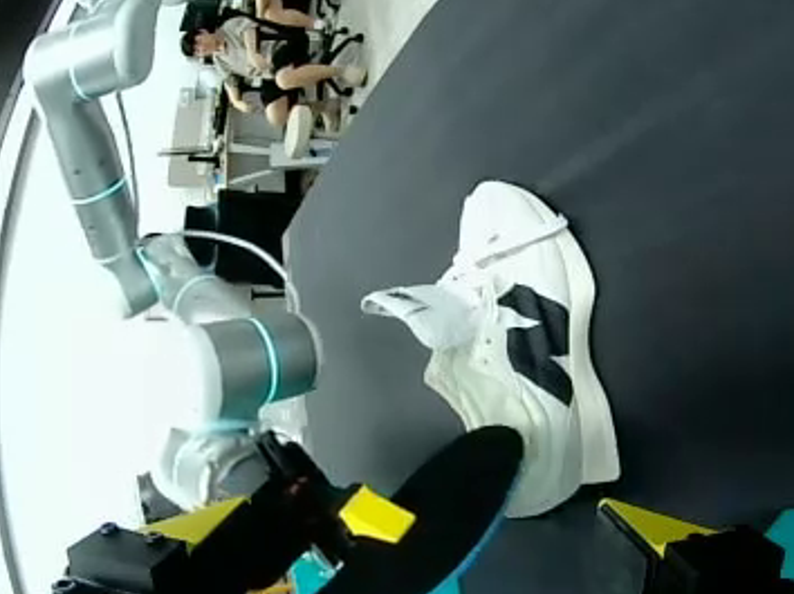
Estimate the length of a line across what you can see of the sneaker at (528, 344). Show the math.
Actual size ≈ 14.2 cm
Edges: (448, 401), (592, 300)
Size in pixels = √((592 − 448)² + (401 − 300)²) = 176 px
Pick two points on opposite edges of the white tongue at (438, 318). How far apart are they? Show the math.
Actual size ≈ 7.1 cm
Edges: (383, 289), (472, 337)
Size in pixels = √((472 − 383)² + (337 − 289)²) = 101 px
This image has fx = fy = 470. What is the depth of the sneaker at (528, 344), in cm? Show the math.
Depth = focal length × actual size ÷ size in pixels = 470 × 14.2 ÷ 176 = 37.9 cm
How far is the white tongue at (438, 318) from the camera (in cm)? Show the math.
Depth = focal length × actual size ÷ size in pixels = 470 × 7.1 ÷ 101 = 33.0 cm
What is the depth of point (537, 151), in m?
0.415
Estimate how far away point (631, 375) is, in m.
0.340
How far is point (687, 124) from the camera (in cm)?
28.0
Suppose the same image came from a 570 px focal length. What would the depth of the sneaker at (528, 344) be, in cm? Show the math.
Depth = focal length × actual size ÷ size in pixels = 570 × 14.2 ÷ 176 = 46.0 cm
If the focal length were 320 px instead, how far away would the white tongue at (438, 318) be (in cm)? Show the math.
Depth = focal length × actual size ÷ size in pixels = 320 × 7.1 ÷ 101 = 22.5 cm
